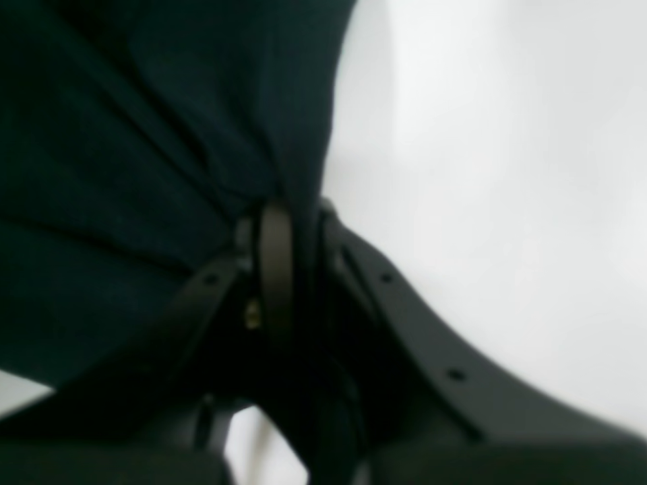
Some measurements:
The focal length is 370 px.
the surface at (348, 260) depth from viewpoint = 9.1 cm
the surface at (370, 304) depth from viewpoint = 7.6 cm
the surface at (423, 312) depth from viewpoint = 7.2 cm
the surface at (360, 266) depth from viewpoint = 8.7 cm
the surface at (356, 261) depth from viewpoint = 8.8 cm
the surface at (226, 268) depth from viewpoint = 8.7 cm
